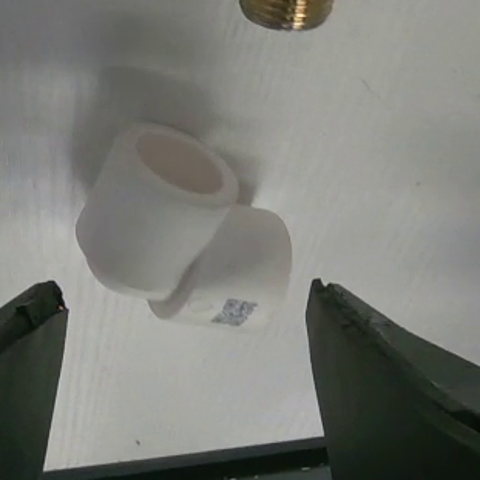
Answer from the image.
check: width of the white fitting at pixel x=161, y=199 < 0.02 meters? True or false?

false

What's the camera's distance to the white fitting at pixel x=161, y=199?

around 0.142 meters

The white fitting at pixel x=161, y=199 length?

around 0.045 meters

